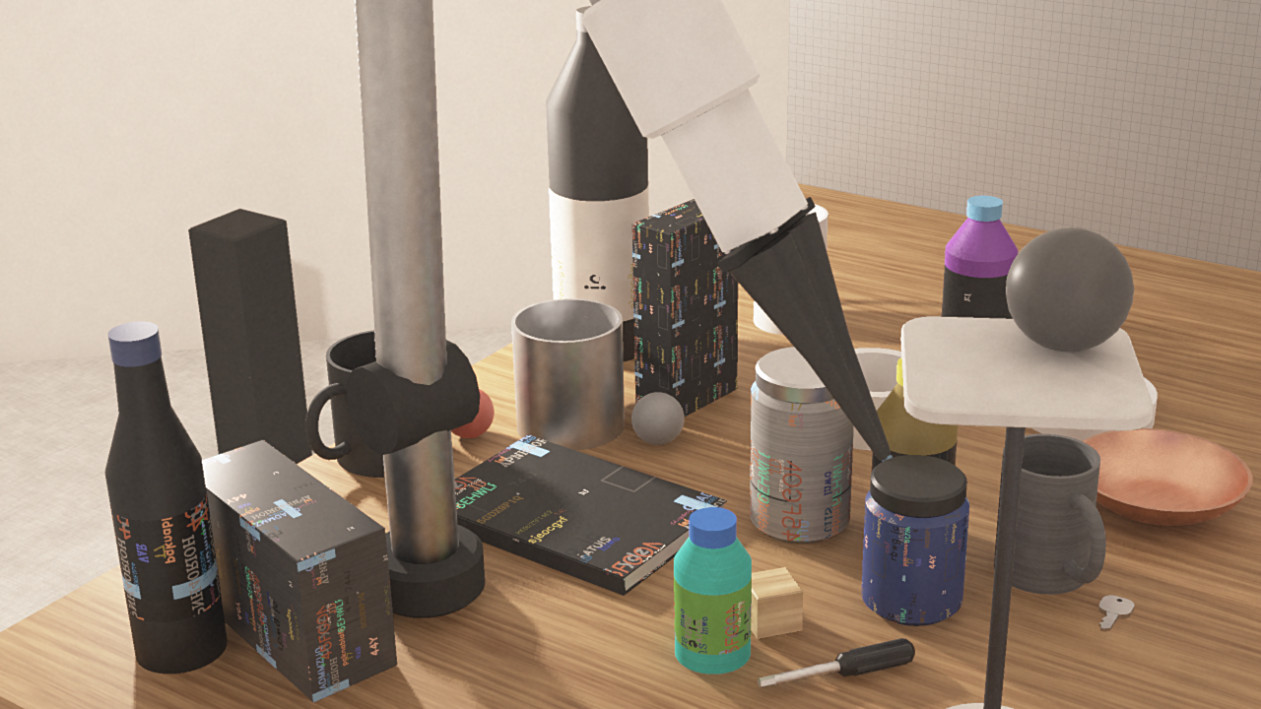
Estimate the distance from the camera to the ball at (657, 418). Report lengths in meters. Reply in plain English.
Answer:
Relative to the camera, the ball at (657, 418) sits at a depth of 1.37 meters.
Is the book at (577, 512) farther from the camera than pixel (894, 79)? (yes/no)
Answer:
No.
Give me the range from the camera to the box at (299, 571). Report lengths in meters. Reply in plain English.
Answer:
From the lens, the box at (299, 571) is about 1.04 meters away.
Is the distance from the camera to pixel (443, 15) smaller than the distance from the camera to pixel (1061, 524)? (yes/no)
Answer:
No.
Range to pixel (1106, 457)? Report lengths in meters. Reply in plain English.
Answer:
From where the picture was taken, pixel (1106, 457) is about 1.32 meters away.
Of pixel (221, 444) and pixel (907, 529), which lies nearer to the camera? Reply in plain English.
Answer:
Of pixel (907, 529) and pixel (221, 444), the one nearer the lens is pixel (907, 529).
